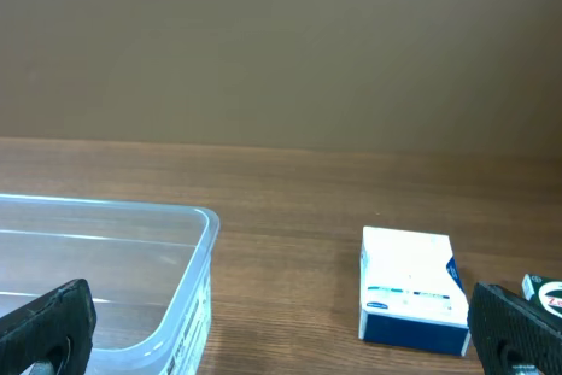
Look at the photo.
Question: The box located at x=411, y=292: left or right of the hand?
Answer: right

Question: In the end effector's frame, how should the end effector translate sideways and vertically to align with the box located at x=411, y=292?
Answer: right: 9.0 cm; down: 14.7 cm

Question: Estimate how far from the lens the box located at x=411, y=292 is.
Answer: about 29.8 cm

